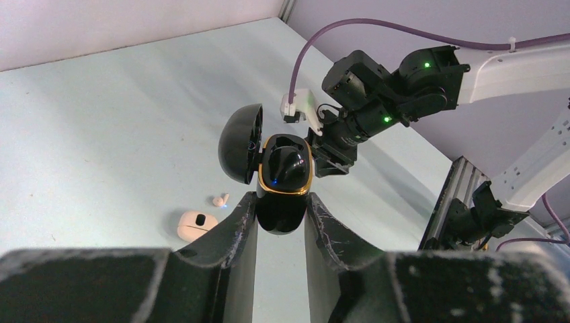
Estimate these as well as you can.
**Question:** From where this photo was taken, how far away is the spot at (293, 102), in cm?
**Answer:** 43.4 cm

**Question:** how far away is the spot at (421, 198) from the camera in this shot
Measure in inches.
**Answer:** 26.7 in

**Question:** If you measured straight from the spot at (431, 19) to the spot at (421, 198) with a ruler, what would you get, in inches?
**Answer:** 18.6 in

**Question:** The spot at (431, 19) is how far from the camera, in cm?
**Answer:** 75.9 cm

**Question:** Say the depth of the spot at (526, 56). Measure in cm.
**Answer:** 33.5 cm

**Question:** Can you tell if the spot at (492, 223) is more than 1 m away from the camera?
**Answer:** no

